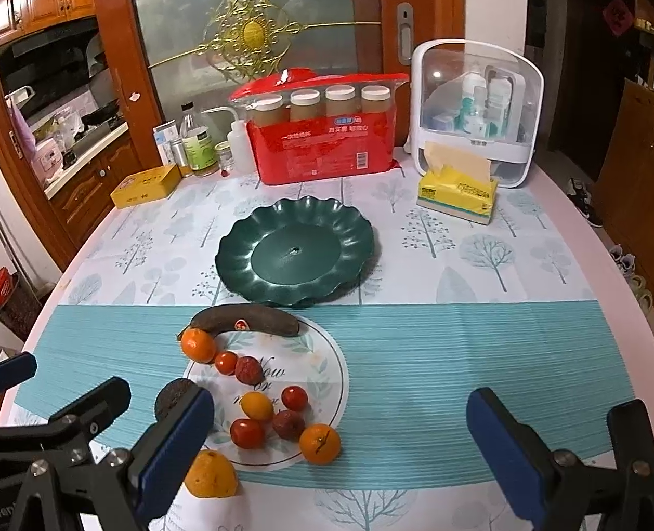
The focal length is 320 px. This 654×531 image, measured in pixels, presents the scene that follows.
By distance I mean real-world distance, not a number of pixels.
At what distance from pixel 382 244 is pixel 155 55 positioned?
2.536 ft

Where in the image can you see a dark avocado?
(171, 397)

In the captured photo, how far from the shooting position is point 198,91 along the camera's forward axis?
27.95 inches

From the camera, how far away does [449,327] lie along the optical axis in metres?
0.368

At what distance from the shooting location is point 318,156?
611mm

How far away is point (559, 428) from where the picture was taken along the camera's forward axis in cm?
24.9

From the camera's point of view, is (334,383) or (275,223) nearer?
(334,383)

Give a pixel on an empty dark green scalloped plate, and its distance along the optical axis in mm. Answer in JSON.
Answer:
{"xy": [295, 253], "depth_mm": 484}

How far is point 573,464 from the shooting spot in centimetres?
5.5

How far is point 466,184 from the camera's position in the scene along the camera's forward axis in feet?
1.636

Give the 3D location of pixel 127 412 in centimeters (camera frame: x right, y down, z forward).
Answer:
(-26.1, 18.1, 31.8)

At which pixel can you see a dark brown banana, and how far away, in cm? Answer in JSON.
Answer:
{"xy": [246, 321], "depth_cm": 37.7}

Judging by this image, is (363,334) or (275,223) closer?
(363,334)

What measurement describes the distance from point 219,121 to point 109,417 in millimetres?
746

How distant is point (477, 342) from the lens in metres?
0.348

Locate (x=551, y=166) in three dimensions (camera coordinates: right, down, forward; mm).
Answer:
(1895, -913, 2130)

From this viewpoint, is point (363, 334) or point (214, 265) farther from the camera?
point (214, 265)

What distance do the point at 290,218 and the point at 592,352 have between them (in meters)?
0.520

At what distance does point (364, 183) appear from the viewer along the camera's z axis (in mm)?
632

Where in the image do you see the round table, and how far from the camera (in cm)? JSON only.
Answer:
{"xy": [573, 274], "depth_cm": 40.5}

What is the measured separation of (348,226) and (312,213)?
0.243ft
